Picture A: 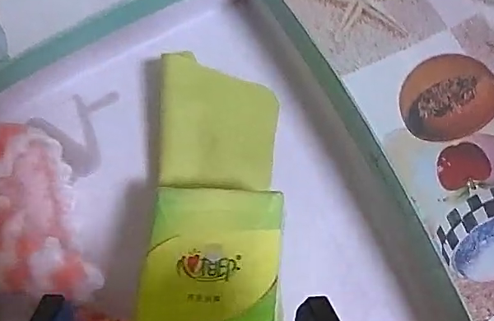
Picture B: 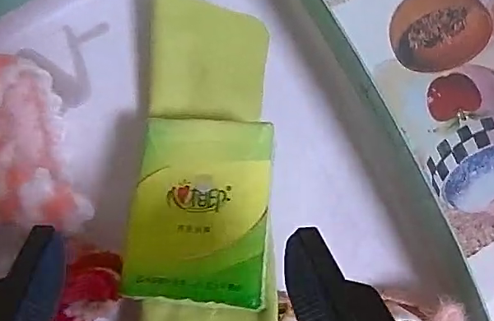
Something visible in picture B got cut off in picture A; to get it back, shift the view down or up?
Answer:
Down.
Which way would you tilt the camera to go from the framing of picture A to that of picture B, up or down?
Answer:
Down.
